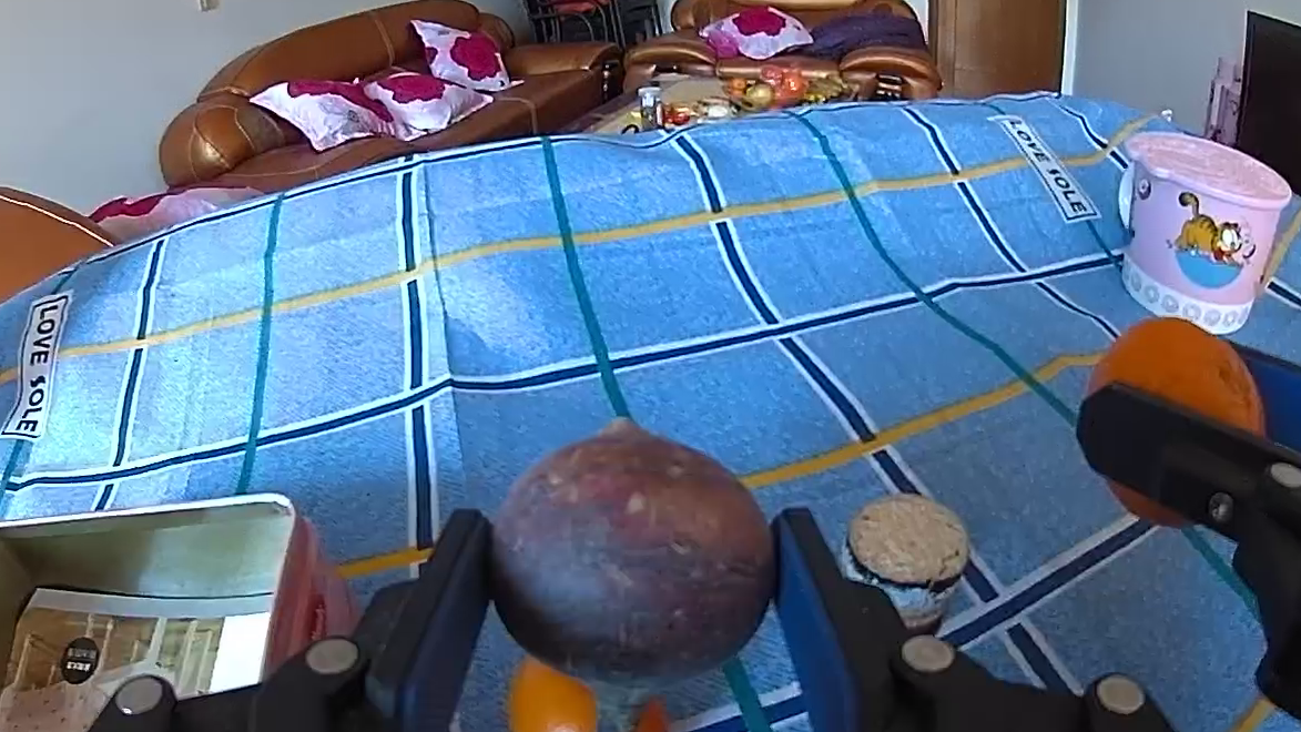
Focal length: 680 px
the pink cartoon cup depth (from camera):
9.3 in
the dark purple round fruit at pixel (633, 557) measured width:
1.8 in
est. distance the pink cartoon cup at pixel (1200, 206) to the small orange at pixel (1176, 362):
8.8 in
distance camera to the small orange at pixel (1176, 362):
4.1 in
